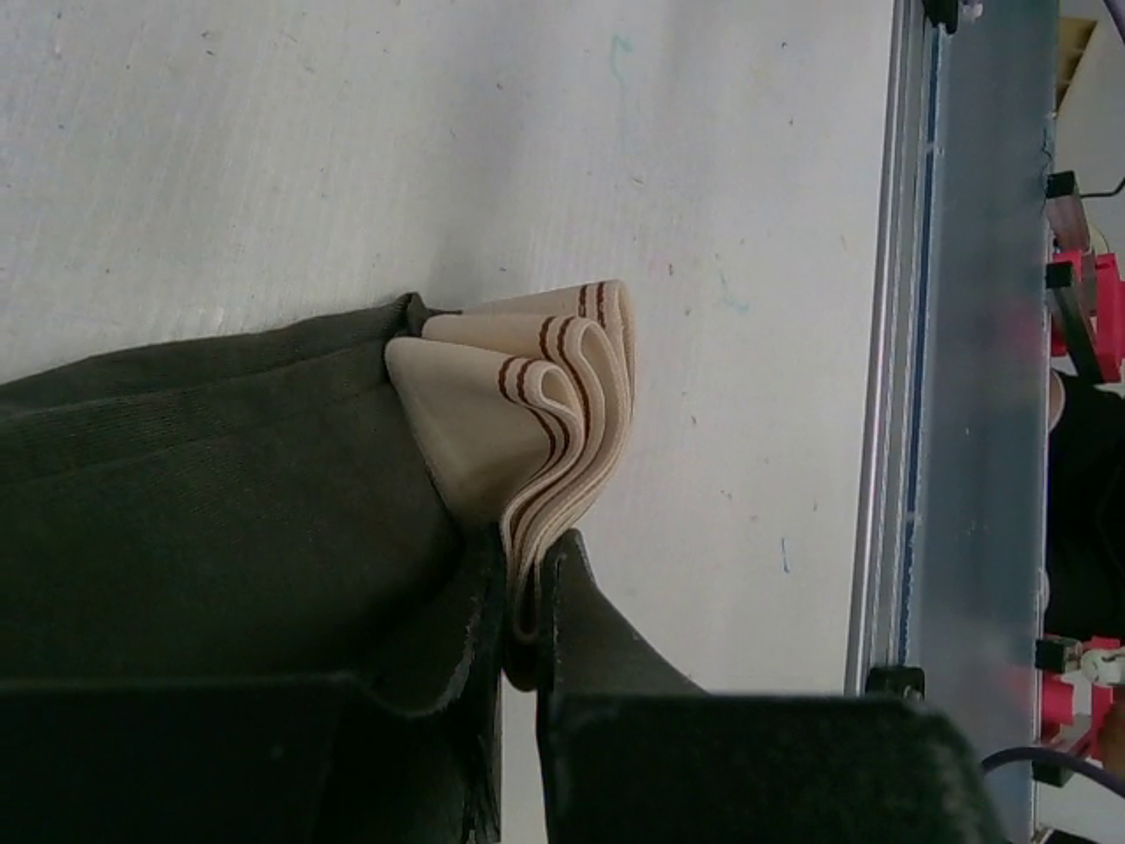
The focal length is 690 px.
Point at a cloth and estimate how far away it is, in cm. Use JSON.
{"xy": [514, 387], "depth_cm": 11.8}
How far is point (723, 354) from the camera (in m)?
0.246
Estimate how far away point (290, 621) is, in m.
0.112
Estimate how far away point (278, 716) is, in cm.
3.2
